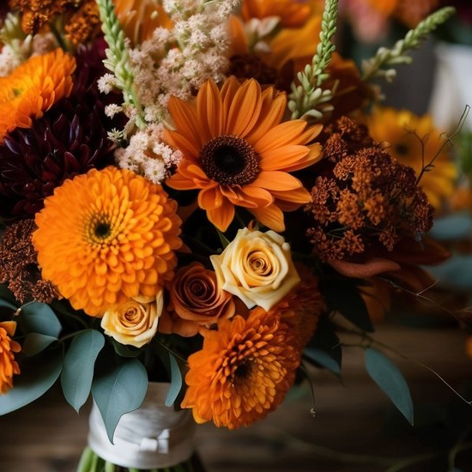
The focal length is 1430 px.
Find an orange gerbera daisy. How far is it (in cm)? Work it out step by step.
Position in the image: (241, 152)
Opposite edges: (172, 96), (296, 207)
Size in the image = √((296 - 172)² + (207 - 96)²) = 166 px
Physical size ≈ 10.3 cm
Distance = focal length × physical size / size in the image = 1430 × 10.3 / 166 = 88.7 cm
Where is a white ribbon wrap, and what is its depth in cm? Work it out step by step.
Position in the image: (146, 434)
Opposite edges: (87, 442), (194, 427)
Size in the image = √((194 - 87)² + (442 - 427)²) = 108 px
Physical size ≈ 7.4 cm
Distance = focal length × physical size / size in the image = 1430 × 7.4 / 108 = 98.0 cm
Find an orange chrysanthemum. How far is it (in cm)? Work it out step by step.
Position in the image: (107, 239)
Opposite edges: (40, 269), (175, 207)
Size in the image = √((175 - 40)² + (269 - 207)²) = 149 px
Physical size ≈ 8.8 cm
Distance = focal length × physical size / size in the image = 1430 × 8.8 / 149 = 84.5 cm
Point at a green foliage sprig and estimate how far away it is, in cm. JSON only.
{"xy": [113, 38], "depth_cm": 86.1}
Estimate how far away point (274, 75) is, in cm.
94.6
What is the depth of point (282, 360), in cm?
88.4
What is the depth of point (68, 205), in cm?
85.4
